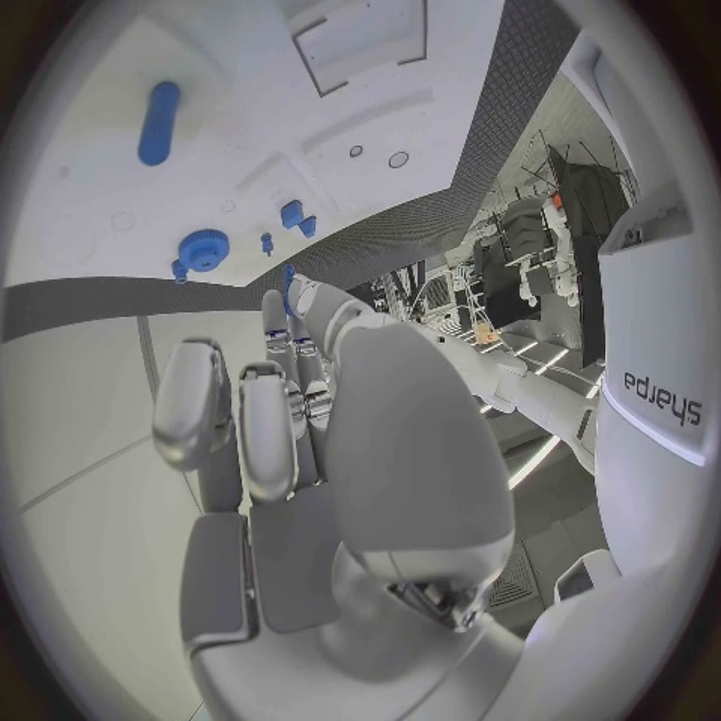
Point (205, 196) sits 4.9 in from the camera.
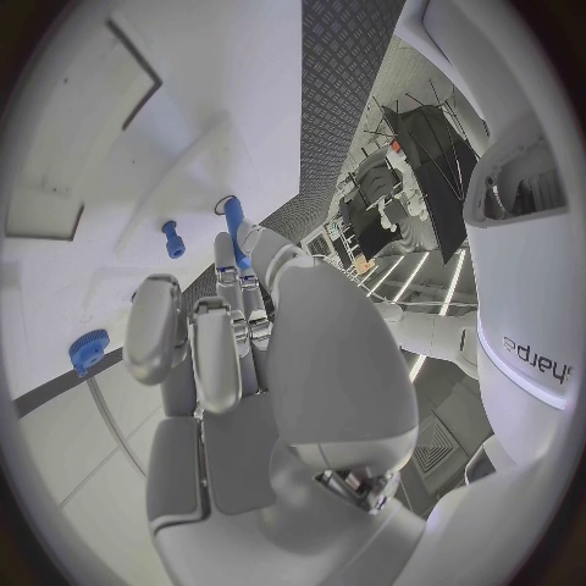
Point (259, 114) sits 3.0 in from the camera.
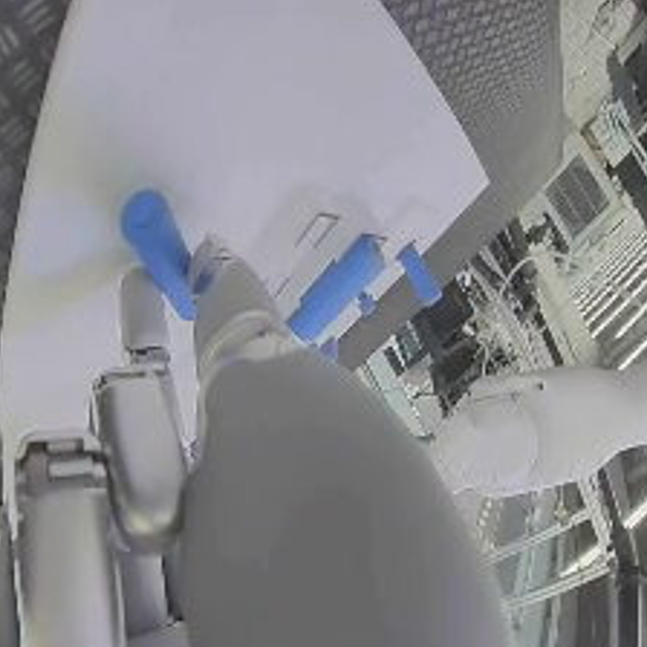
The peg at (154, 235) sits 4.3 in from the camera.
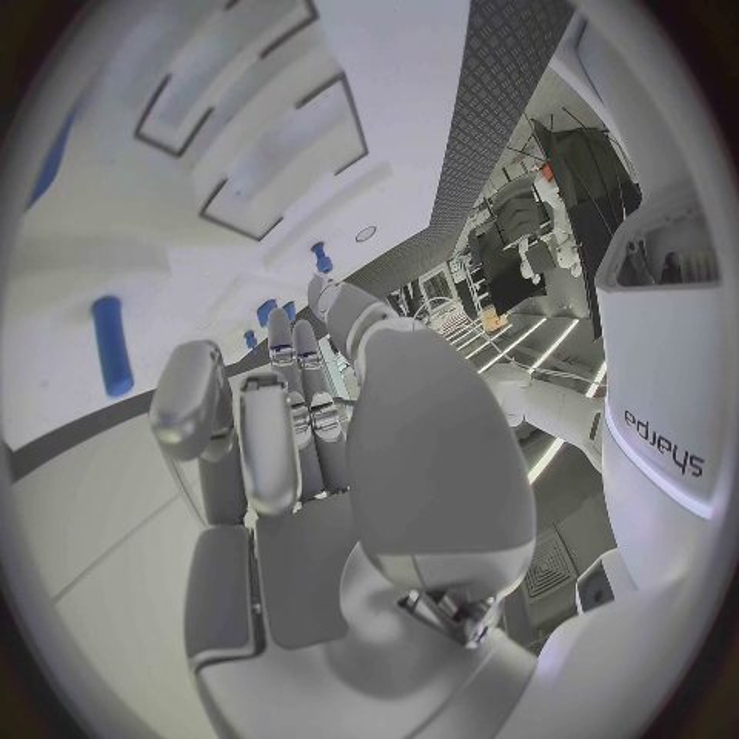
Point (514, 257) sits 82.2 in from the camera.
